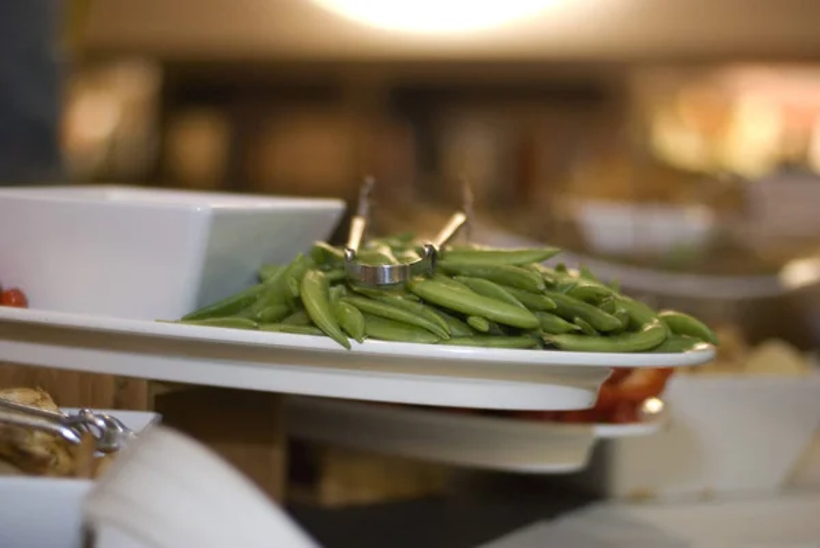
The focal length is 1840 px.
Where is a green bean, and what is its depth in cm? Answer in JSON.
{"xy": [473, 304], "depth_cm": 105.3}
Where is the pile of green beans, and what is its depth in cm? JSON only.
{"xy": [454, 305], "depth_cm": 105.4}
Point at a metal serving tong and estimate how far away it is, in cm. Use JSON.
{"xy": [398, 268], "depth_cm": 106.3}
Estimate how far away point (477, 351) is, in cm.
101.1
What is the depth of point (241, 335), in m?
1.015
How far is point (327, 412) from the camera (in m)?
1.250
